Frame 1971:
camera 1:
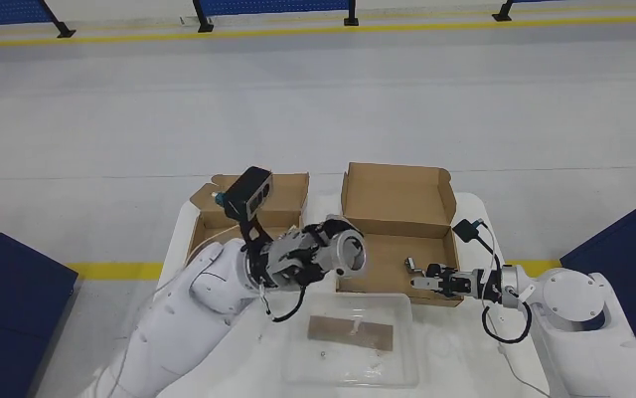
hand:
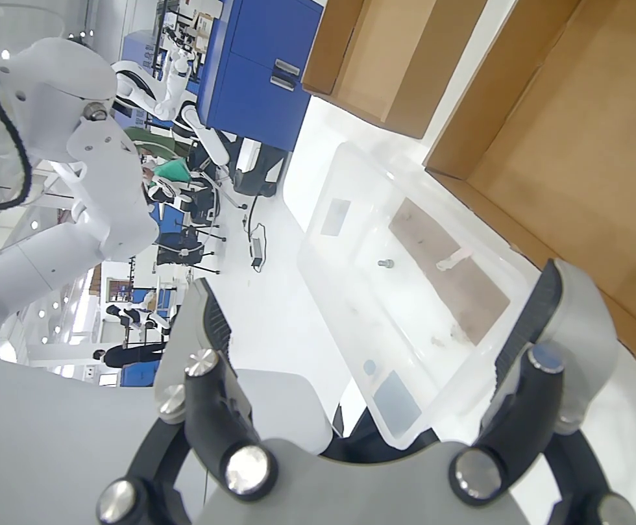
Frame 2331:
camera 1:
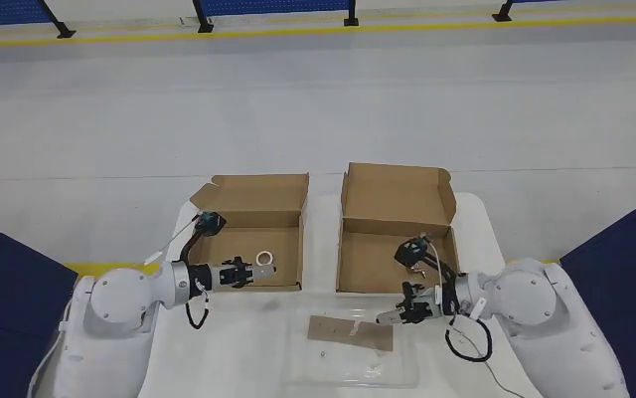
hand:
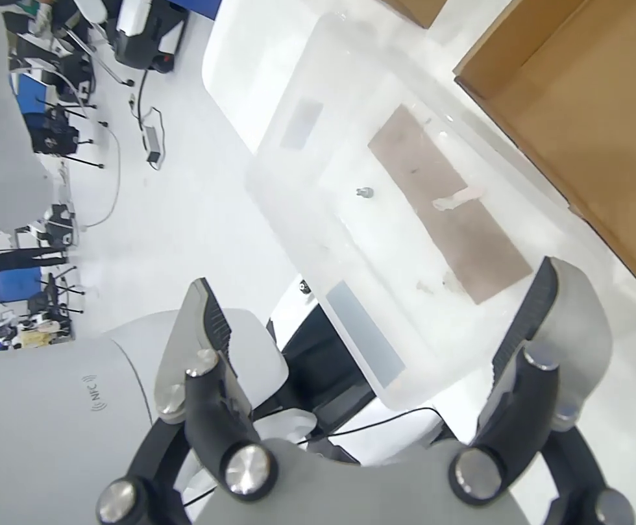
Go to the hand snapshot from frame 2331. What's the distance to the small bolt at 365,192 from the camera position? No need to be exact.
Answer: 35 centimetres
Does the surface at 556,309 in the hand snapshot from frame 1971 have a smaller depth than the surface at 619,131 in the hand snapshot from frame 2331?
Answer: yes
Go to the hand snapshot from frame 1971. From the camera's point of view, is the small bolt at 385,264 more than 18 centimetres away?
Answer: yes
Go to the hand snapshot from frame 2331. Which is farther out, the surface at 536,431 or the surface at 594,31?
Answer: the surface at 594,31
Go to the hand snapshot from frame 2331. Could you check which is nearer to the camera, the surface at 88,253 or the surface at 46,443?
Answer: the surface at 46,443
